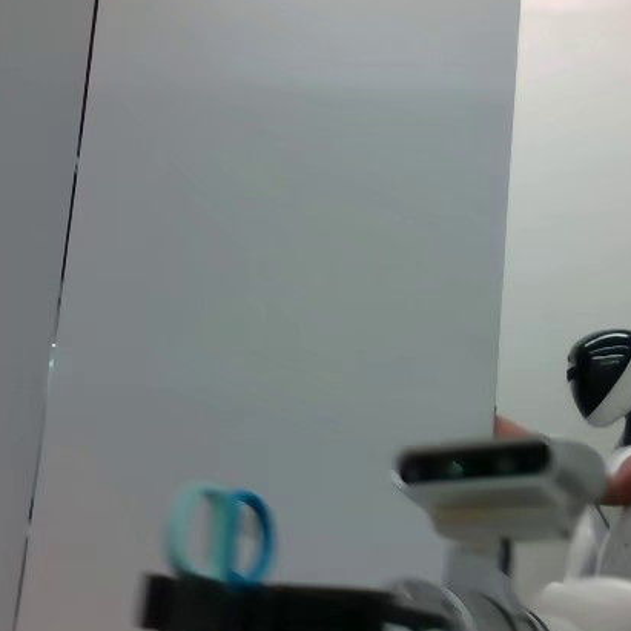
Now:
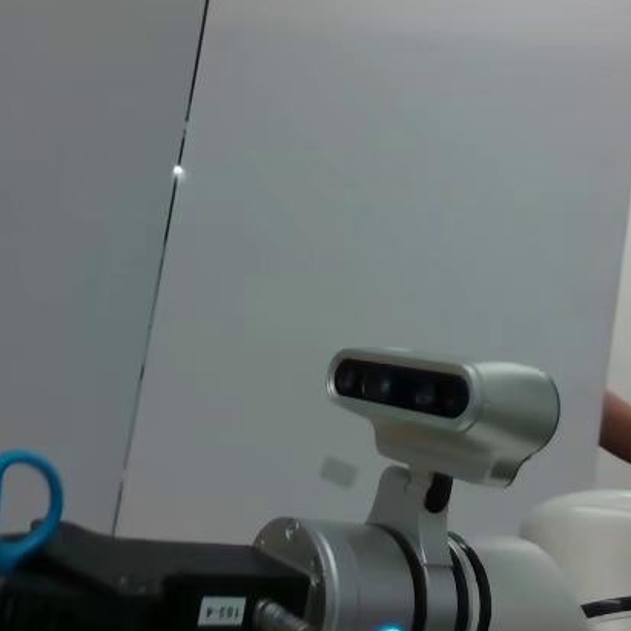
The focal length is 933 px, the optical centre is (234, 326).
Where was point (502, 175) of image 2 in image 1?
[387, 222]
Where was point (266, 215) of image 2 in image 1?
[161, 271]
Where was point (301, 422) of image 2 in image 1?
[208, 477]
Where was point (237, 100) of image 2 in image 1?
[125, 158]
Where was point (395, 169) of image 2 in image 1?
[284, 220]
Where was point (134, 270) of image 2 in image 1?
[29, 334]
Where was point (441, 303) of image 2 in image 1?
[337, 349]
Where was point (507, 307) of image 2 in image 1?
[400, 350]
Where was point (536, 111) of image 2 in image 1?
[414, 159]
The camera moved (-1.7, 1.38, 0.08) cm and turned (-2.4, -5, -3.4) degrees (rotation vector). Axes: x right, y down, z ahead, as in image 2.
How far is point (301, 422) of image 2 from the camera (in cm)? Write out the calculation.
Match in image 1: (208, 477)
Lens distortion: small
Corrected for the turn = (208, 477) rotated by (2.4, 5, 3.4) degrees = (282, 438)
Shift in x = 282 - 301 = -19 px
Pixels from centre = 282 - 234 = 48 px
Depth = (focal length * move right - pixels from centre * move ahead) / shift = (933 * (-1.7) - 48 * 0.08) / (-19) = (-1586.1 - 3.84) / (-19) = -1589.94 / (-19) = 83.7 cm
